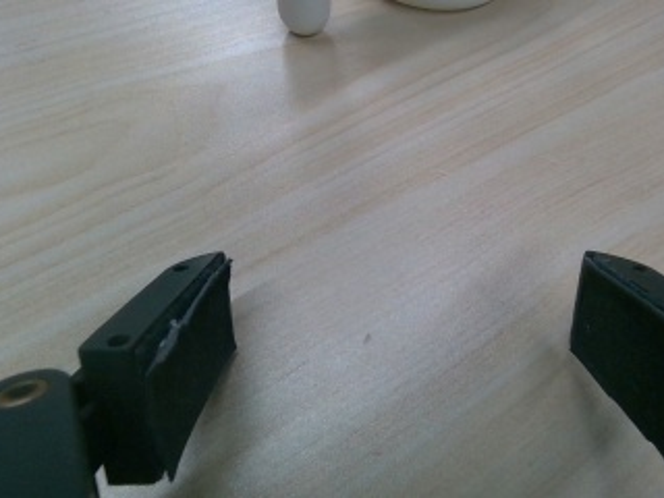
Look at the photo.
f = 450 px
In this photo, of point [214, 214] and point [575, 333], the more distant one is point [214, 214].
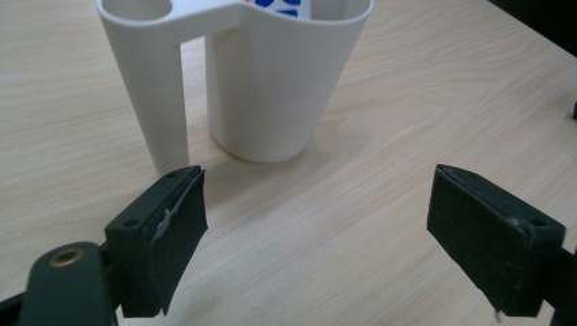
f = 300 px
In this photo, of point [89, 131] and point [415, 190], the more distant one is point [415, 190].
